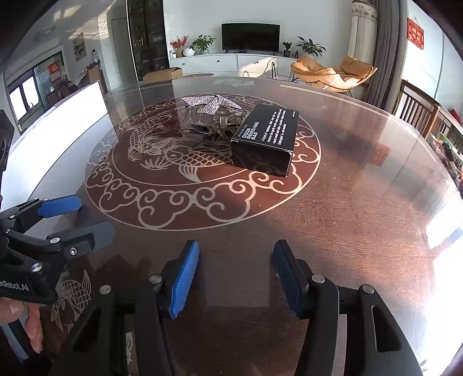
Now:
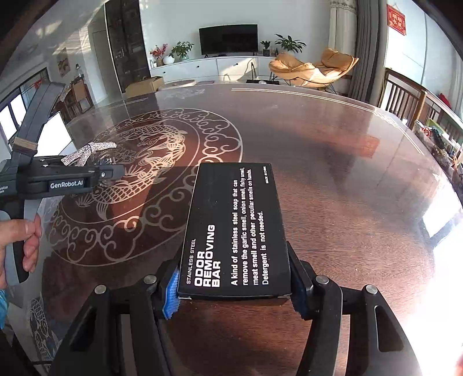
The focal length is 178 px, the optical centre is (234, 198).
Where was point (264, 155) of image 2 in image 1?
[332, 145]
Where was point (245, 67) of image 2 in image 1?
[265, 66]
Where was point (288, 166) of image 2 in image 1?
[351, 156]
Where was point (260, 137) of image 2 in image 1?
[323, 131]
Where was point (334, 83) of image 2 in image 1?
[352, 89]
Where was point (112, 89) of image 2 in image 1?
[127, 77]
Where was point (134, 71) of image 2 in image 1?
[153, 60]
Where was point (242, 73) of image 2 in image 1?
[261, 71]
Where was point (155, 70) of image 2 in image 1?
[174, 61]
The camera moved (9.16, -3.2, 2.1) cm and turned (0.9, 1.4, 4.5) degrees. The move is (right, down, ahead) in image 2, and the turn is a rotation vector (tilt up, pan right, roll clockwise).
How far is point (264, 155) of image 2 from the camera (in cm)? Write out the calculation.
Same point in image 1: (332, 145)
Lens distortion: too large to triangulate
Depth by eye ≈ 19.9 cm
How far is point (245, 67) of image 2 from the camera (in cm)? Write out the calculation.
Same point in image 1: (265, 66)
Lens distortion: too large to triangulate
Depth by eye ≈ 214.0 cm
